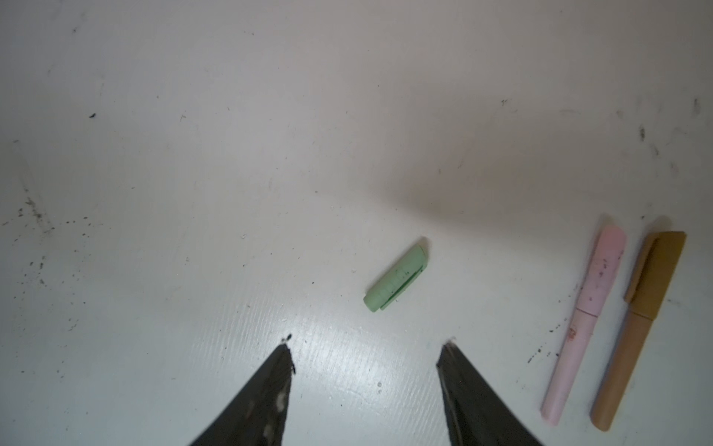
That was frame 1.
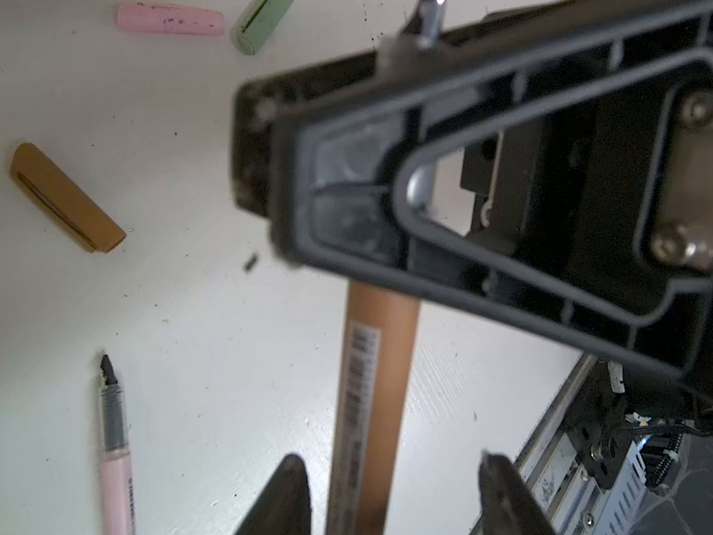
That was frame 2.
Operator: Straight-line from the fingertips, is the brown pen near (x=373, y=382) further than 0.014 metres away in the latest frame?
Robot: yes
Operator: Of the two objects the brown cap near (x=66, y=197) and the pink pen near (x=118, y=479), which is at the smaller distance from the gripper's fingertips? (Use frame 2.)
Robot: pink pen
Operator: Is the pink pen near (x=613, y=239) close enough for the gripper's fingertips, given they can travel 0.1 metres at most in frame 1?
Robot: no
